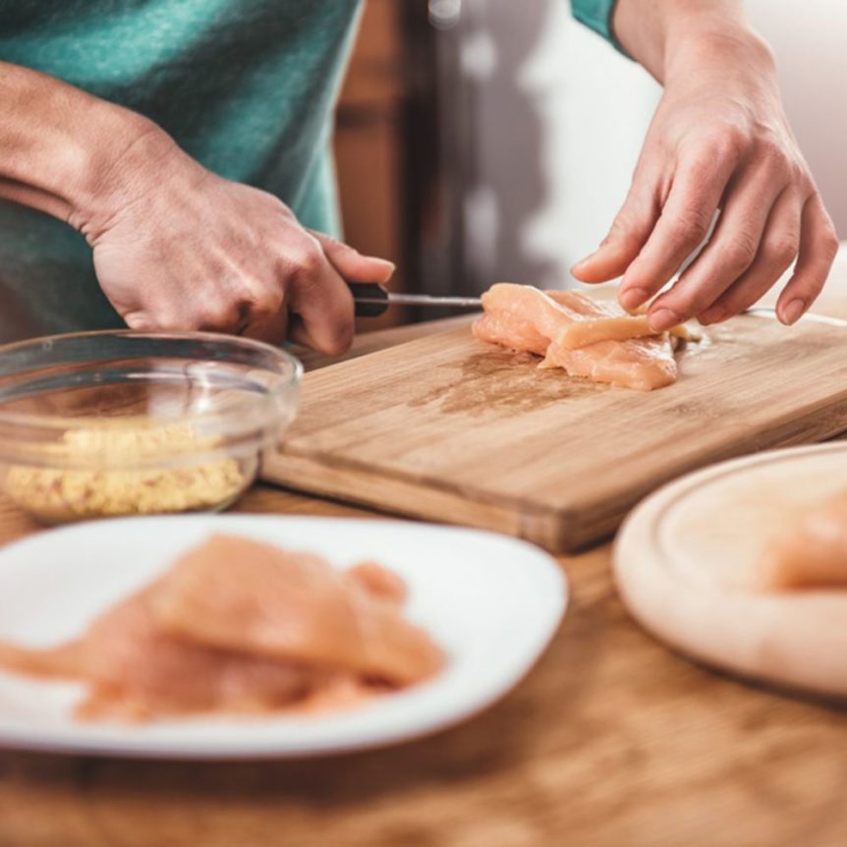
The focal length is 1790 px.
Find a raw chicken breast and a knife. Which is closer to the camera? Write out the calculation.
Raw chicken breast: pixel (290, 612), depth ≈ 67.8 cm
Knife: pixel (385, 298), depth ≈ 108.7 cm
Comparison: 67.8 < 108.7
Closer: raw chicken breast
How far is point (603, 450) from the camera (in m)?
0.889
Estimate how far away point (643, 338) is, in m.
1.050
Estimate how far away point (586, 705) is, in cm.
71.6
